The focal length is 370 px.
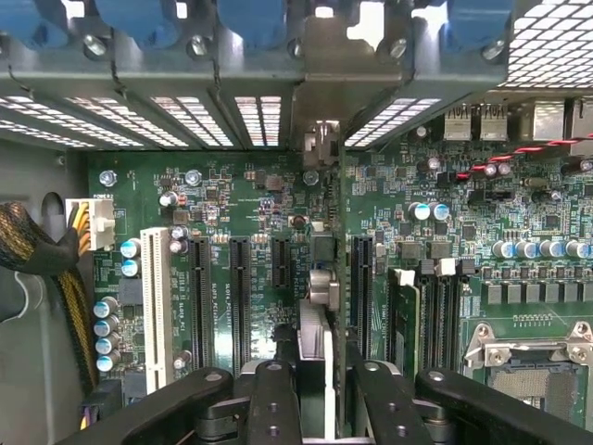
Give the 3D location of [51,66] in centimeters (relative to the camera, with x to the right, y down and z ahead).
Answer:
(-4.9, -3.2, 7.2)

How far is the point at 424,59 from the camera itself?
76mm

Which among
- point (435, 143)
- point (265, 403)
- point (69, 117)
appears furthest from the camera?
point (435, 143)

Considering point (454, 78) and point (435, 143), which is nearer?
point (454, 78)

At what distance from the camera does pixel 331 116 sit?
109mm

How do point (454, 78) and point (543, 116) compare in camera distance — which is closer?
point (454, 78)

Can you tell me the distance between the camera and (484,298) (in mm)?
193

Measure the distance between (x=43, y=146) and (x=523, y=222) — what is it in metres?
0.233

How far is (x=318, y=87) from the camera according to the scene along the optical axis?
0.083 meters

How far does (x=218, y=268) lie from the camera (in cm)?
18.5

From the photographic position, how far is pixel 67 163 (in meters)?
0.171

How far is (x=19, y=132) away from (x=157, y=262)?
0.244 feet

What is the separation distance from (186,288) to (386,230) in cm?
10.6

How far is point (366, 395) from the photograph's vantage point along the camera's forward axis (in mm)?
90

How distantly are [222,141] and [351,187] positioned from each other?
0.225 ft

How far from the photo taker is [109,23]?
0.063 metres

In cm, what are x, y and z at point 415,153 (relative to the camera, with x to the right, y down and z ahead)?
(6.1, -3.8, 18.6)

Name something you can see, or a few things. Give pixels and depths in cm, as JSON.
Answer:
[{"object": "motherboard", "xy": [251, 222], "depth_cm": 18.4}]
